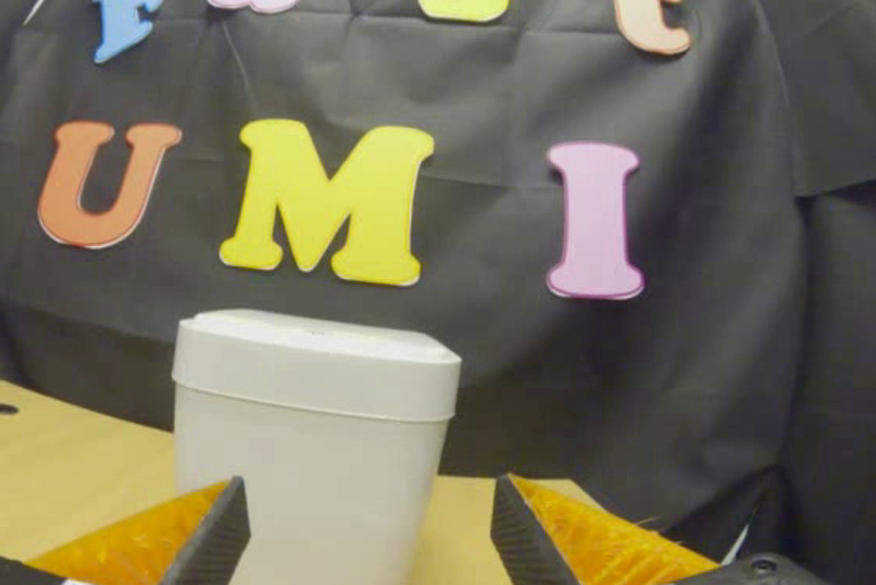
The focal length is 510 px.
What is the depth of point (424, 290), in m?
0.83
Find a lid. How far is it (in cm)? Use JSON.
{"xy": [322, 365], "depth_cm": 31.0}
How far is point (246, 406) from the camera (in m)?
0.31
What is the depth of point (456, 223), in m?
0.84
